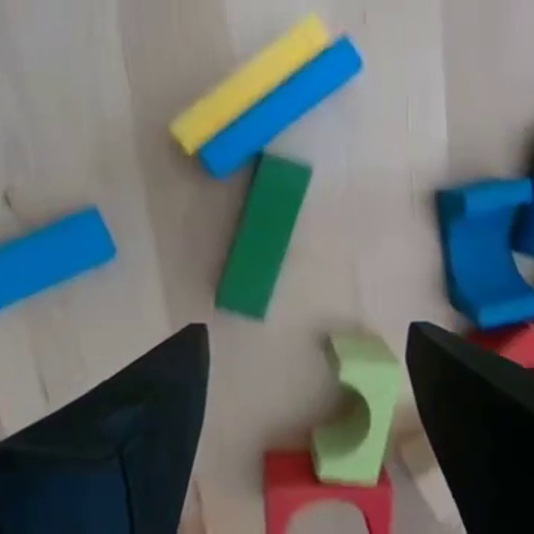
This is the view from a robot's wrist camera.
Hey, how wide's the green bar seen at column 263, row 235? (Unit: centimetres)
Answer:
2.4 centimetres
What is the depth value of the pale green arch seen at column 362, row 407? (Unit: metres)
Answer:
0.229 metres
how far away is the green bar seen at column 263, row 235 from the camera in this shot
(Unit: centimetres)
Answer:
21.3 centimetres
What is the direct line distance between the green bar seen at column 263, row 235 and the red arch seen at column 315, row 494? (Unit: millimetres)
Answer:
124 millimetres
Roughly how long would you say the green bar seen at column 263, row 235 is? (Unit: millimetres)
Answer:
72 millimetres
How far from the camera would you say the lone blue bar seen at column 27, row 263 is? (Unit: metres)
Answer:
0.211 metres
